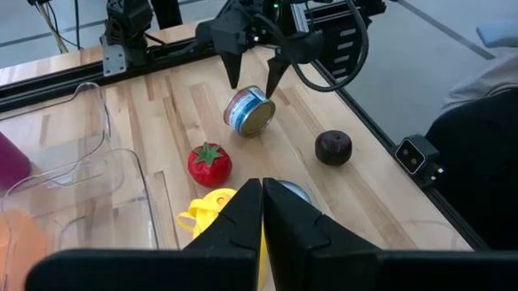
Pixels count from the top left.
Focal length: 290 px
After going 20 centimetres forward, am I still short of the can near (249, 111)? Yep.
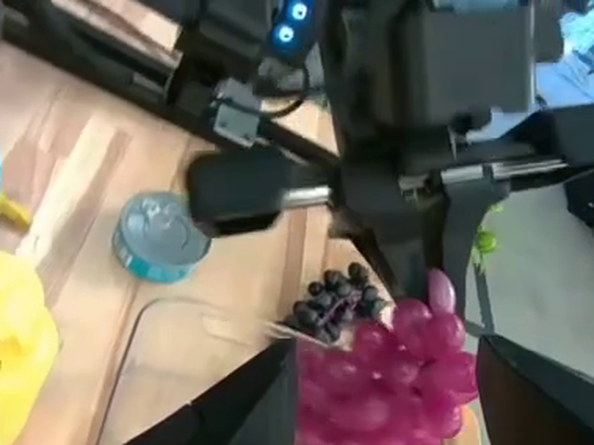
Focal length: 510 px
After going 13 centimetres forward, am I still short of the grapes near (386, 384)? Nope.
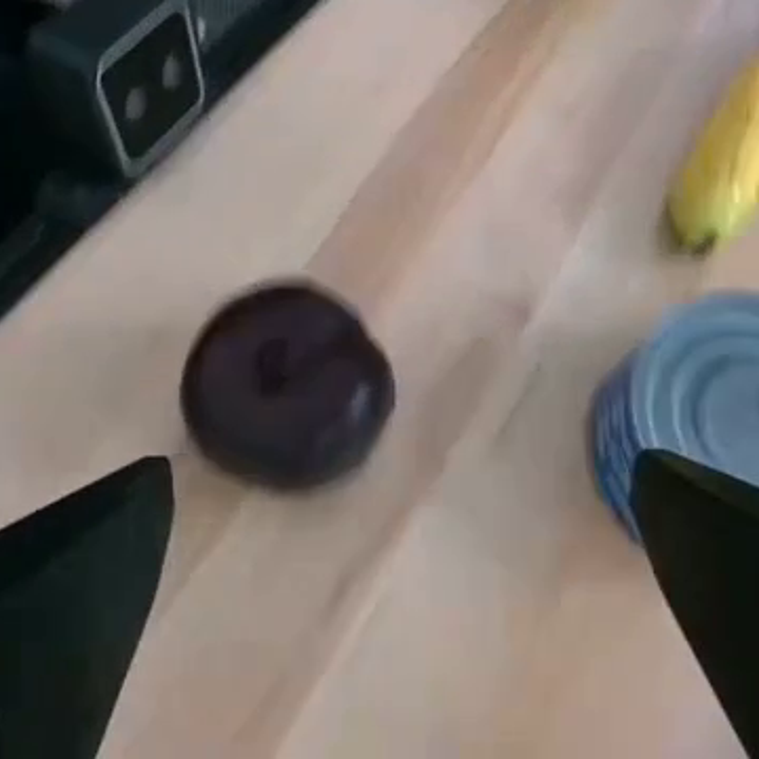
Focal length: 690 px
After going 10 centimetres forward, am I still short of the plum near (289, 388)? Nope.
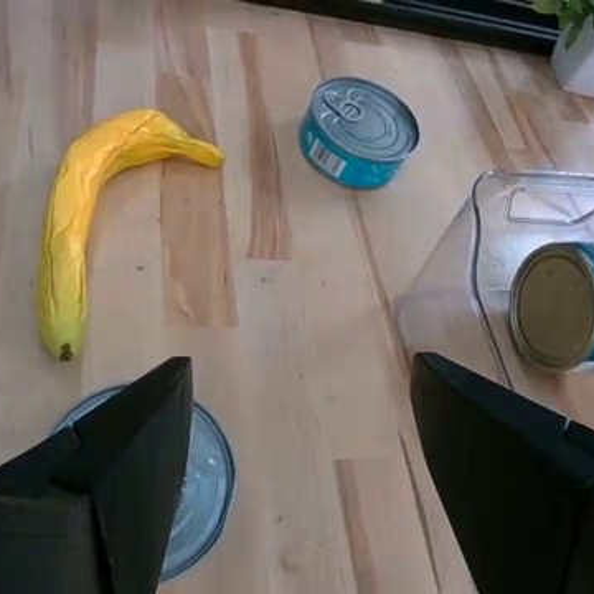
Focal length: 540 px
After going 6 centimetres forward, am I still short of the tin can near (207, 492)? Yep.
